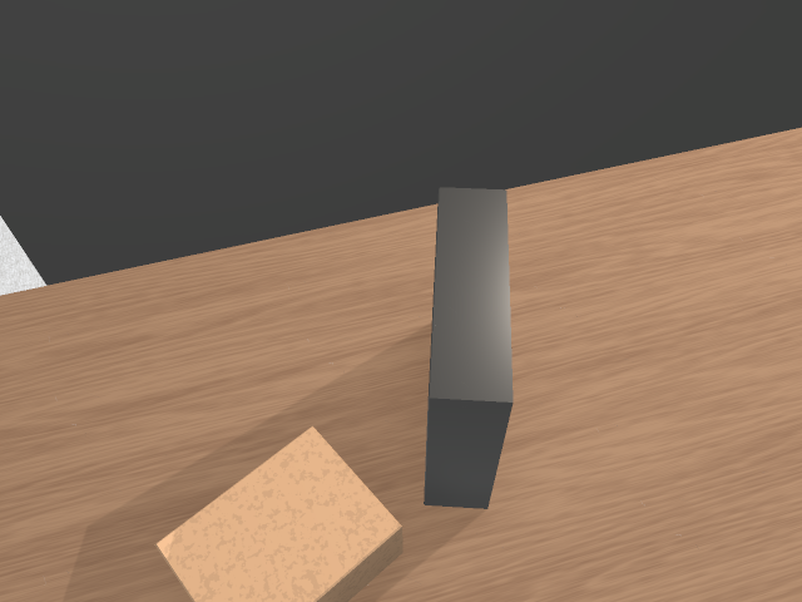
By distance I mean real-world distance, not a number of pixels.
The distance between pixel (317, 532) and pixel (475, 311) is 0.127 m.
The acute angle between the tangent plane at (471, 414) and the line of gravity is 0°.
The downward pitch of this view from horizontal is 53°.
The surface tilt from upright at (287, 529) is 90°.
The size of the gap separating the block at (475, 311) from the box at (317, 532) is 0.025 m.
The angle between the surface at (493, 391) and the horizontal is 0°.
